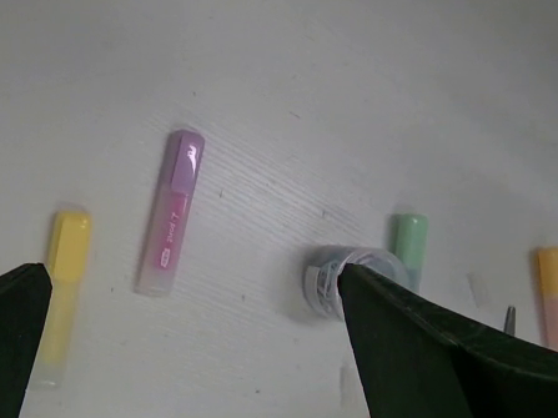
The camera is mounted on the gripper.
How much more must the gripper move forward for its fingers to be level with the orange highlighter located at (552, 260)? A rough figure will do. Approximately 17 cm.
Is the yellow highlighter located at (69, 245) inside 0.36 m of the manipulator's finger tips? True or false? True
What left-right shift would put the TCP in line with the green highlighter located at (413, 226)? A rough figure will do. Should be 17 cm right.
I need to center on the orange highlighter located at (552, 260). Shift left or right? Looks like right.
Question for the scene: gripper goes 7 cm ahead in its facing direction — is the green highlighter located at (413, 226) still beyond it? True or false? True
